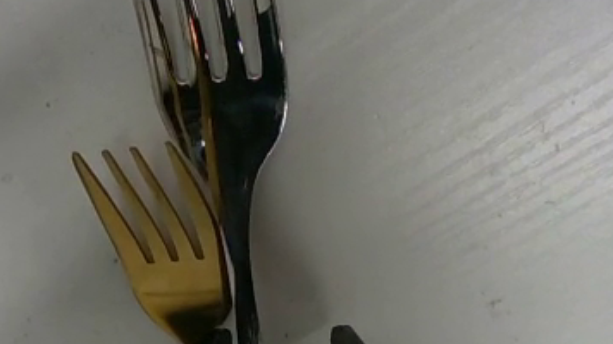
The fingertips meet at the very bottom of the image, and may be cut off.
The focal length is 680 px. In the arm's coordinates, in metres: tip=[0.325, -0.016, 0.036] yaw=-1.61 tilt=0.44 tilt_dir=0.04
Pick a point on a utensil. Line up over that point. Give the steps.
Utensil: pixel (176, 270)
Where the gripper would land: (284, 315)
Gap right in the picture ≈ -0.023 m
Gap up in the picture ≈ 0.014 m
Picture right, in the arm's axes = (cos(yaw), sin(yaw)) = (cos(-1.61), sin(-1.61)) = (-0.039, -0.999)
Picture up, in the arm's axes = (-sin(yaw), cos(yaw)) = (0.999, -0.039)
Move = gap right · picture right + gap up · picture up = -0.023 · (-0.039, -0.999) + 0.014 · (0.999, -0.039) = (0.015, 0.022) m
Target = tip + move = (0.325, -0.016) + (0.015, 0.022) = (0.340, 0.006) m
Distance to move = √(0.015² + 0.022²) = 0.027 m
Lined up already (within 0.02 m)? 0.027 ≥ 0.02, so no
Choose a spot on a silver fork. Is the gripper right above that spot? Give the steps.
Silver fork: pixel (226, 119)
Where the gripper would land: (284, 315)
Gap right in the picture ≈ -0.010 m
Gap up in the picture ≈ 0.048 m
Picture right, in the arm's axes = (cos(yaw), sin(yaw)) = (cos(-1.61), sin(-1.61)) = (-0.039, -0.999)
Picture up, in the arm's axes = (-sin(yaw), cos(yaw)) = (0.999, -0.039)
Move = gap right · picture right + gap up · picture up = -0.010 · (-0.039, -0.999) + 0.048 · (0.999, -0.039) = (0.048, 0.008) m
Target = tip + move = (0.325, -0.016) + (0.048, 0.008) = (0.373, -0.008) m
Distance to move = √(0.048² + 0.008²) = 0.049 m
Lined up (within 0.02 m)? 0.049 ≥ 0.02, so no
